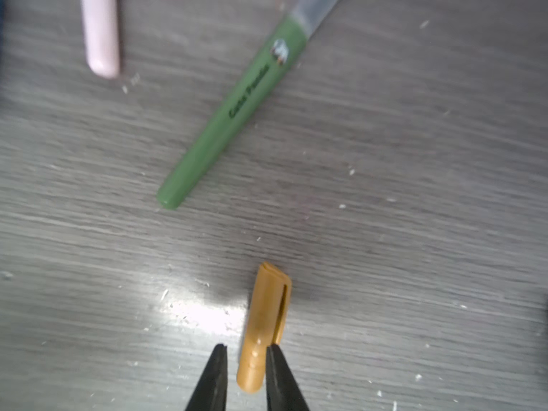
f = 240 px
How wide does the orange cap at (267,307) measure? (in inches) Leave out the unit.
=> 0.6
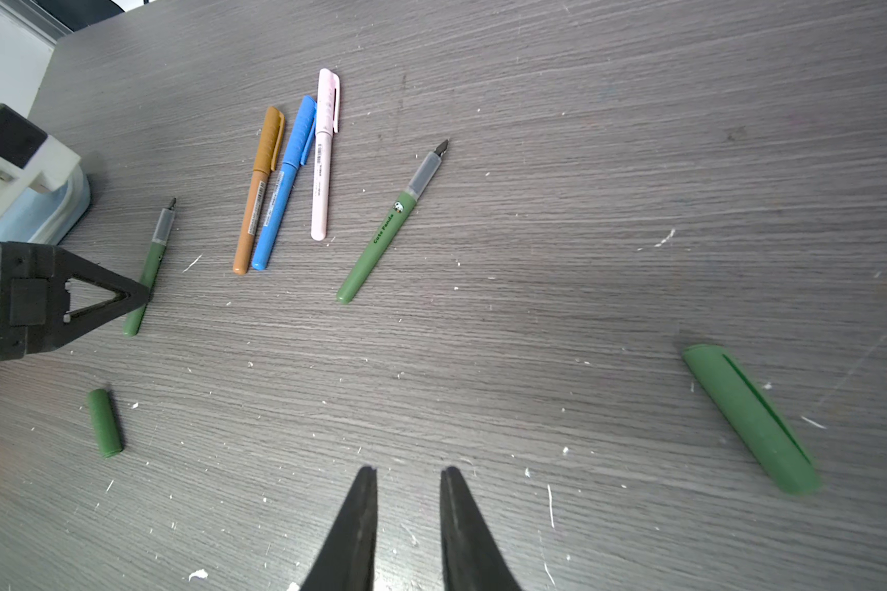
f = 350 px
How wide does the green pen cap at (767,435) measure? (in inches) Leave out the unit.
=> 0.8
